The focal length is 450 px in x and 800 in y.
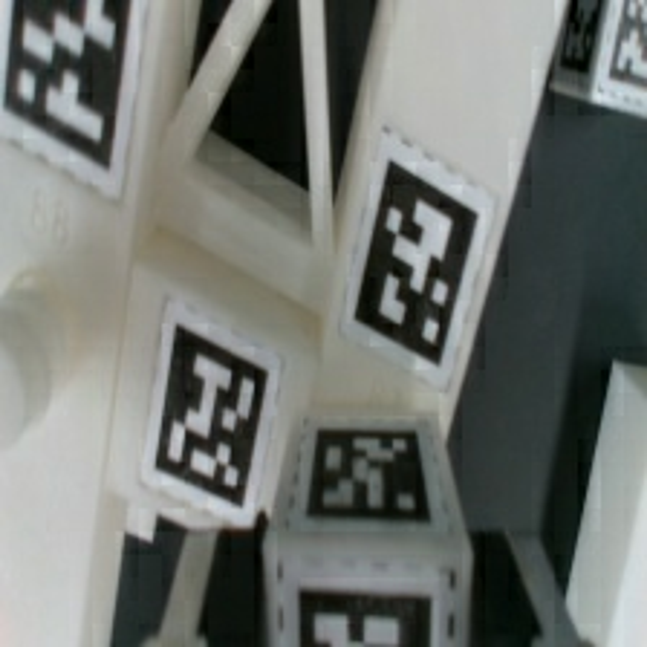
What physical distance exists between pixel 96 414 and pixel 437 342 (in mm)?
77

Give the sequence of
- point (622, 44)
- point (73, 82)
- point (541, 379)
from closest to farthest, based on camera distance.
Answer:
point (73, 82)
point (622, 44)
point (541, 379)

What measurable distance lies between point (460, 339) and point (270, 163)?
10.9 centimetres

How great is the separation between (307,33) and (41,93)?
5.5 centimetres

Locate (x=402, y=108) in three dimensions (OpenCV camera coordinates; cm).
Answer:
(1.5, -2.4, 9.4)

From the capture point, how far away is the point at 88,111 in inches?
3.65

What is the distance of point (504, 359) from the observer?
0.687 feet

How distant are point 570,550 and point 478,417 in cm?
6.7

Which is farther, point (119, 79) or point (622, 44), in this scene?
point (622, 44)

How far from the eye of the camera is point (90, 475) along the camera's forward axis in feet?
0.343

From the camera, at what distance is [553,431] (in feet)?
0.715

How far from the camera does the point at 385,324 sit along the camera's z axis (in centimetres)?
10.2

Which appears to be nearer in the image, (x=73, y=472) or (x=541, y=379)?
(x=73, y=472)

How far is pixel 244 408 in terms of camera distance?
10.3cm

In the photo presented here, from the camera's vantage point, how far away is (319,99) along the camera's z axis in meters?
0.103

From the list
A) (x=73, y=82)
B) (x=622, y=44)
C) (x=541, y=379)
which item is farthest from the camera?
(x=541, y=379)

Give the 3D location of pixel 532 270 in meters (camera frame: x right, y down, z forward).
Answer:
(0.090, -0.012, 0.202)

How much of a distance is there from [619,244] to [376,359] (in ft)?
0.509

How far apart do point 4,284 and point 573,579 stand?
24.8 cm

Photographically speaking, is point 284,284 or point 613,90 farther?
point 613,90

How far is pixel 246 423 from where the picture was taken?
0.340 ft

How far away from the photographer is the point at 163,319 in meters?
0.099

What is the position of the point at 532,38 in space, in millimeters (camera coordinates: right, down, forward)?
(41, -32, 92)
